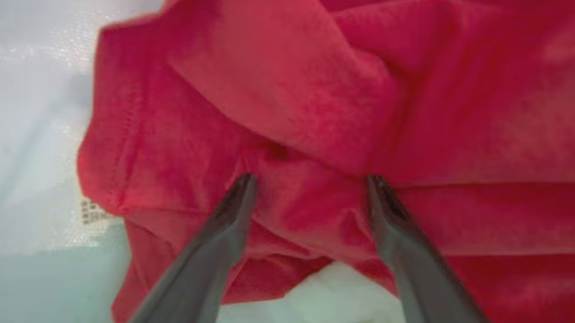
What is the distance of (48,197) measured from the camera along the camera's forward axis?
0.119 metres

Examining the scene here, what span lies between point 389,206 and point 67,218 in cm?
13.5

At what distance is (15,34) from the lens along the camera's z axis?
0.312ft

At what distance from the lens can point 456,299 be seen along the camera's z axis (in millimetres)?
59

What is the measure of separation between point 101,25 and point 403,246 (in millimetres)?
134

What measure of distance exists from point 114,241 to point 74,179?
0.108 feet

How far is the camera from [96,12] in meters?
0.105

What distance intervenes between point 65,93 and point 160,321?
102 millimetres

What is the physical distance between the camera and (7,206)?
11.4cm

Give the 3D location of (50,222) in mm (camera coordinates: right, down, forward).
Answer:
(-102, 26, 121)

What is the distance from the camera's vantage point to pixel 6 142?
0.108 metres

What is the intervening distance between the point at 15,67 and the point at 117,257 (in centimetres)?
8.6

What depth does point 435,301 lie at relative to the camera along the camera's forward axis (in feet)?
0.199

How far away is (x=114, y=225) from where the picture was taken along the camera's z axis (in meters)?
0.129

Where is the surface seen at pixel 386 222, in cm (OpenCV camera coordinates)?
(3.1, 1.9, 8.2)

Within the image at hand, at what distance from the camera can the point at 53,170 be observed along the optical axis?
0.389ft

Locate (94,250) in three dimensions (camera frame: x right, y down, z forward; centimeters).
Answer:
(-8.8, 4.0, 12.7)

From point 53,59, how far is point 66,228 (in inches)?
2.78
